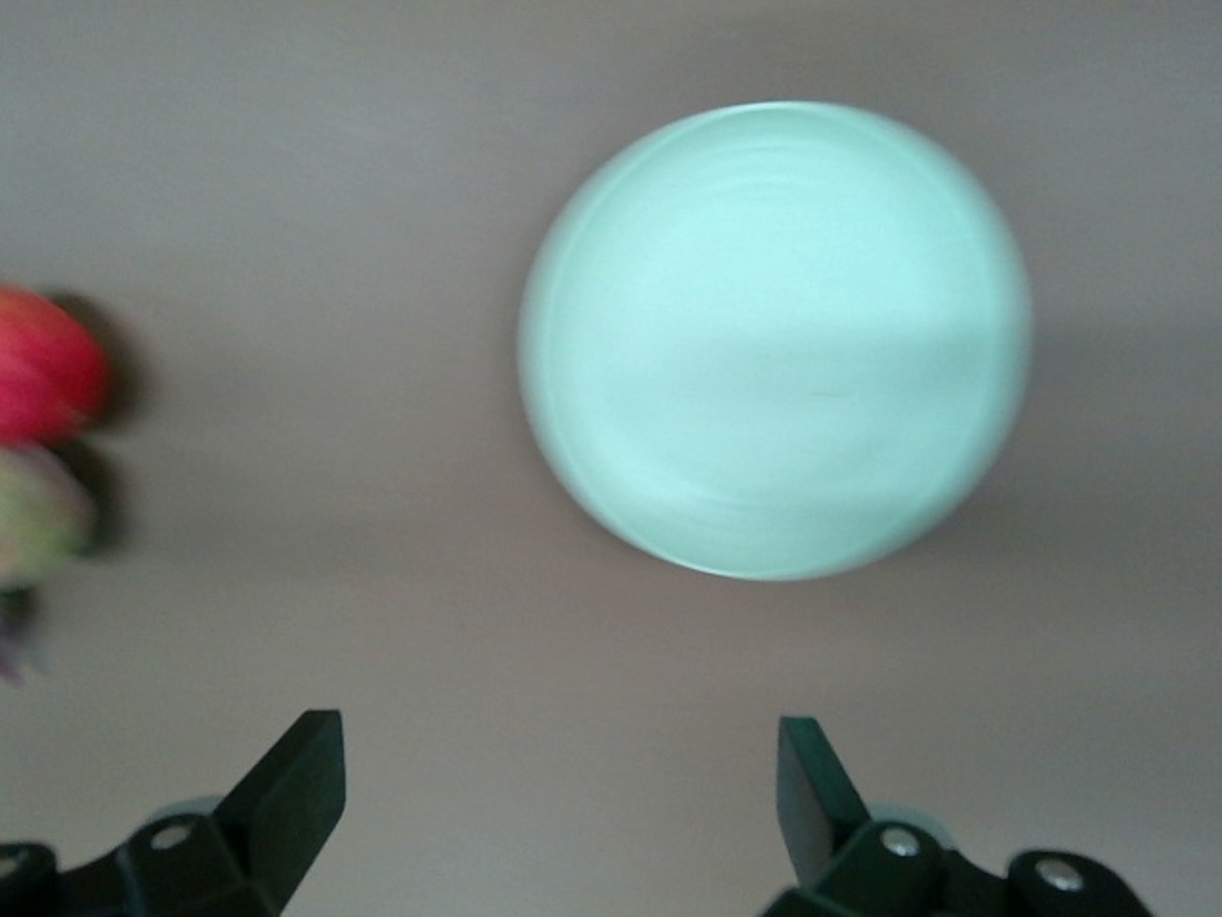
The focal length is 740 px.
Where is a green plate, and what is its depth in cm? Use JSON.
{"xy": [774, 339], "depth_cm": 36.7}
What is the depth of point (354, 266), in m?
0.381
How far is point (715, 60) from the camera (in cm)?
34.0
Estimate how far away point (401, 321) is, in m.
0.386
